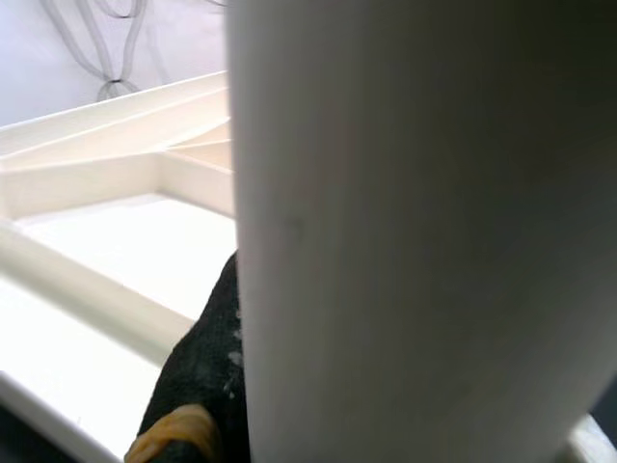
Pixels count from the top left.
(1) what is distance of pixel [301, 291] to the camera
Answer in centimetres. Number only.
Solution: 6.2
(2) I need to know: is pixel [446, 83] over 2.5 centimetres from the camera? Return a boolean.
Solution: True
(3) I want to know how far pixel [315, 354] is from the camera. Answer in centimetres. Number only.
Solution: 6.5
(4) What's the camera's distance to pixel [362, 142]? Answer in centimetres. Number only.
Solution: 5.0
